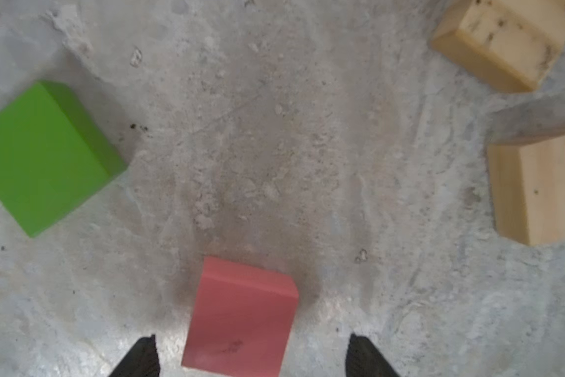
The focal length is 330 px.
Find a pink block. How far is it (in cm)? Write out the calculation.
Position in the image: (245, 303)
Endpoints: (193, 310), (289, 332)
Size in pixels = sqrt((289 - 193)^2 + (332 - 310)^2) = 98 px
Real size ≈ 3.0 cm
Depth = focal length * real size / size in pixels = 330 * 3.0 / 98 = 10.1 cm
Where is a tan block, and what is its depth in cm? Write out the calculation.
Position in the image: (552, 173)
Endpoints: (548, 133), (562, 239)
Size in pixels = sqrt((562 - 548)^2 + (239 - 133)^2) = 107 px
Real size ≈ 3.1 cm
Depth = focal length * real size / size in pixels = 330 * 3.1 / 107 = 9.6 cm
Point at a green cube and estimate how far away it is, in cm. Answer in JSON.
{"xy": [41, 154], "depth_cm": 9.1}
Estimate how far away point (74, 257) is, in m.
0.111
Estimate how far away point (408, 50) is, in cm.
10.8
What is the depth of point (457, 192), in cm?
11.4
